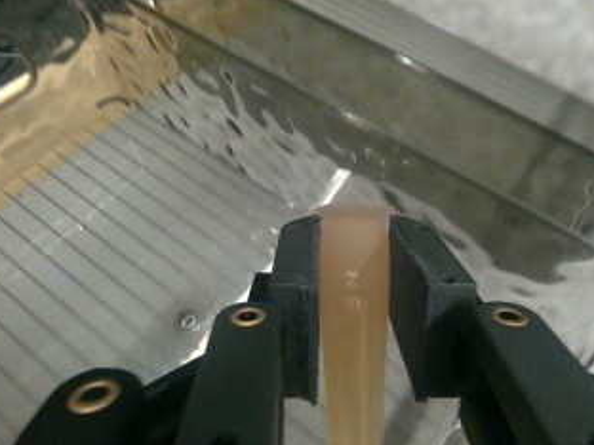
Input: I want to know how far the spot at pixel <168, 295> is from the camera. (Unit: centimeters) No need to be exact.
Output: ~18 cm.
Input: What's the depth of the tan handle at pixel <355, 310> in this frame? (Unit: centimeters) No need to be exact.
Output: ~8 cm.
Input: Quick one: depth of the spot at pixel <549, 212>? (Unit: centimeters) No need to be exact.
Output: ~16 cm.
